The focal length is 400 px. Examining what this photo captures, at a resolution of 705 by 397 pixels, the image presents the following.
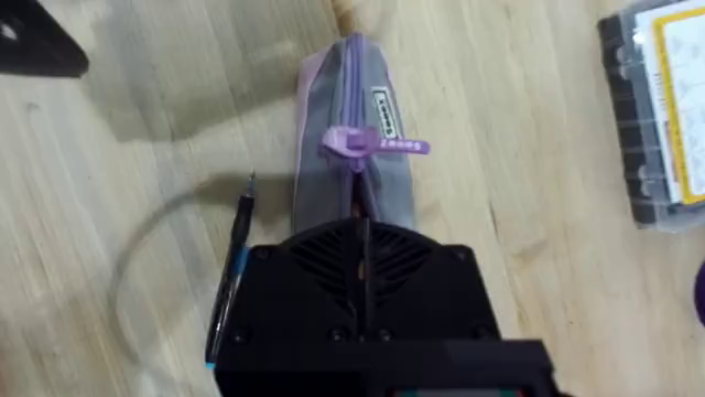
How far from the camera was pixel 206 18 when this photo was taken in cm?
29.4

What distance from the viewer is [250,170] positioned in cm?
30.6

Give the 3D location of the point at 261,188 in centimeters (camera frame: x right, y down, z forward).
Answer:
(-7.3, -0.3, 30.8)

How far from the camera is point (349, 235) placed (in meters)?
0.177

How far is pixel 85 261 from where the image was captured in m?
0.287

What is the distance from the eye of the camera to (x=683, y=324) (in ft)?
1.295

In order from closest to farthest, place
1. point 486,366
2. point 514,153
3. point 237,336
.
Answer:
point 486,366
point 237,336
point 514,153

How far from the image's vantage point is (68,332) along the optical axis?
28.8cm

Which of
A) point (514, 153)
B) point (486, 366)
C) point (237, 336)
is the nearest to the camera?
point (486, 366)

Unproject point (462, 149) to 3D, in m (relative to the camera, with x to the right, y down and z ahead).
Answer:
(0.088, -0.036, 0.339)

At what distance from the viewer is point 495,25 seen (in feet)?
1.113

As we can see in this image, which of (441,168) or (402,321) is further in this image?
(441,168)

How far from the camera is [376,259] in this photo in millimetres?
167

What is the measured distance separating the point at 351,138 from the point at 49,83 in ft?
0.722

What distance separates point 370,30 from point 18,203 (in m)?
0.282

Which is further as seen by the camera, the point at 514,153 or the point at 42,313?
the point at 514,153

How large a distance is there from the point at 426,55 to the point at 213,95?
171 mm

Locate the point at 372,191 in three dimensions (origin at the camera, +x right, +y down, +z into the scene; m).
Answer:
(0.008, -0.001, 0.212)

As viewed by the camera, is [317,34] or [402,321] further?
[317,34]

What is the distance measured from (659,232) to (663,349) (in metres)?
0.115

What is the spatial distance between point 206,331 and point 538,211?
293 millimetres

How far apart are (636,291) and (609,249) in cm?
5.2

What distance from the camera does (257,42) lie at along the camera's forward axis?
0.302 metres
